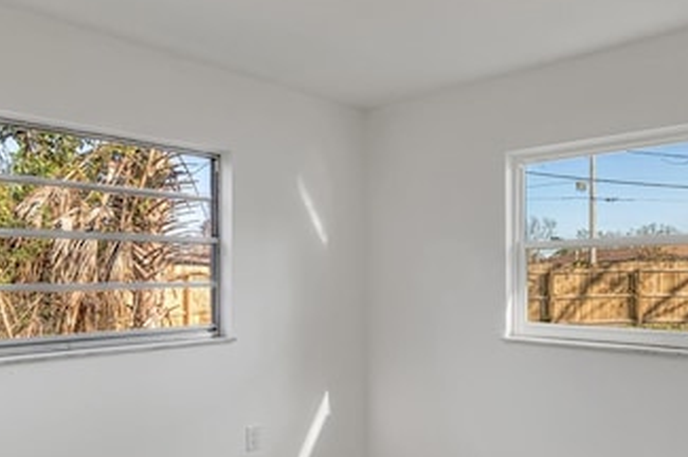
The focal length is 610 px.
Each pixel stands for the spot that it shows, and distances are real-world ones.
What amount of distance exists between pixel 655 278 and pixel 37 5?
275 cm

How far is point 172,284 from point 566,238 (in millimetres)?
1926

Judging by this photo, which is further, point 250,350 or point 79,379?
point 250,350

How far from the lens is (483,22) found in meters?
2.51

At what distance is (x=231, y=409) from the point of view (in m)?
3.02

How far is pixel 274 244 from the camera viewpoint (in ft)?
10.8

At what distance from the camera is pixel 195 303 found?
9.97ft

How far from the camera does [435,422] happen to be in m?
3.32

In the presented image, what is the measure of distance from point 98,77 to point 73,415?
1395mm

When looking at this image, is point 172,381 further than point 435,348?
No

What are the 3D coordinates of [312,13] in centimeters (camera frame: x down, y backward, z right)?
(-82, -246, -12)

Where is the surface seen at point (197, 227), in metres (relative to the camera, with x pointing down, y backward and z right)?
(0.01, -3.08, -0.72)

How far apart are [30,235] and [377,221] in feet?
6.25

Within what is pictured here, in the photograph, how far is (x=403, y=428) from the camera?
348 cm

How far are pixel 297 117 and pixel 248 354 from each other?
1316 millimetres

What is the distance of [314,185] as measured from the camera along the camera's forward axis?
3.52m

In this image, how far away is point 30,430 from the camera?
2.35 m

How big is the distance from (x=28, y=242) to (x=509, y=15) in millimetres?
2098

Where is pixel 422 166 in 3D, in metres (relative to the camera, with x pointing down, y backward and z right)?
(-0.34, -3.50, 0.45)

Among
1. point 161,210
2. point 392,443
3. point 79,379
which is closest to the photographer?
point 79,379

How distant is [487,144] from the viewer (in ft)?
10.5

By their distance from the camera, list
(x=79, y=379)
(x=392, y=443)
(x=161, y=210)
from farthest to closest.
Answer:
(x=392, y=443) → (x=161, y=210) → (x=79, y=379)
